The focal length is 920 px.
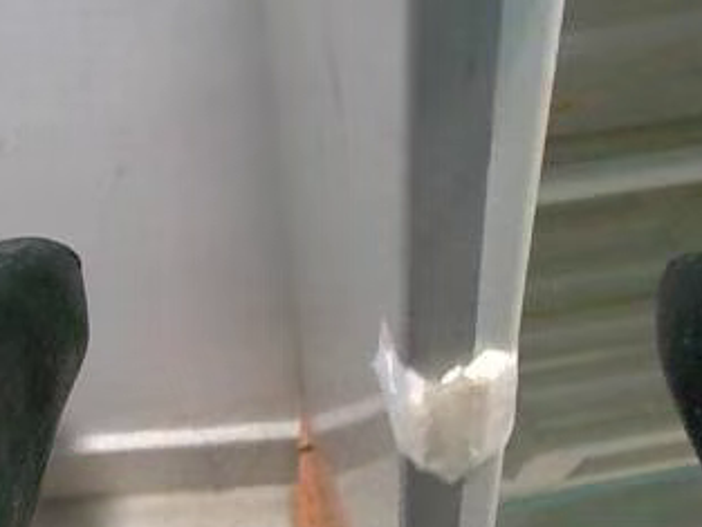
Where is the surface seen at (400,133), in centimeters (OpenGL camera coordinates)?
(1.0, 2.6, -18.2)

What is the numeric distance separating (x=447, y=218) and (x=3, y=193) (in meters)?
0.57

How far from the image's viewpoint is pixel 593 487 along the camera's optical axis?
0.43 meters

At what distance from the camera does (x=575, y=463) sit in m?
0.42

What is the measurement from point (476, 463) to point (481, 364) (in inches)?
1.51

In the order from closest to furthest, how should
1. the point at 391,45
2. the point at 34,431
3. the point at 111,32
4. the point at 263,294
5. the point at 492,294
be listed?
the point at 34,431 → the point at 391,45 → the point at 492,294 → the point at 111,32 → the point at 263,294

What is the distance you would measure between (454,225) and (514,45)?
0.04 meters

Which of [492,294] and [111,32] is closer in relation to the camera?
[492,294]

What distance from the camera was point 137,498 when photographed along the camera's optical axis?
926mm

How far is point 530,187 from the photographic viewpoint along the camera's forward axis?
20.2 cm

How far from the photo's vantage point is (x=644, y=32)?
0.31 m

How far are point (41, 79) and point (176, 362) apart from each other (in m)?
0.31

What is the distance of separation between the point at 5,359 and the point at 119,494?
906mm

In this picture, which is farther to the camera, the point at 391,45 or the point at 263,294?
the point at 263,294

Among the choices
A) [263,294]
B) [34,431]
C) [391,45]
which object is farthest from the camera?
[263,294]

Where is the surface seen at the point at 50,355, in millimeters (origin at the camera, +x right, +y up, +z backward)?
(-30, -9, -89)

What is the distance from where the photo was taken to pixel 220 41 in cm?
62.1

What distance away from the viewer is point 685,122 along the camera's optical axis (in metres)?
0.34

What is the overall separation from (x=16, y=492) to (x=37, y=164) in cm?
63.4

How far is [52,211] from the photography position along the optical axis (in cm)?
70.3

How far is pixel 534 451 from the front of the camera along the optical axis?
414 millimetres

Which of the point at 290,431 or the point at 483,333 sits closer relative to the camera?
the point at 483,333

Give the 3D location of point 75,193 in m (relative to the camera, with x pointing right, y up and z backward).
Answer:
(-0.216, 0.055, -0.694)
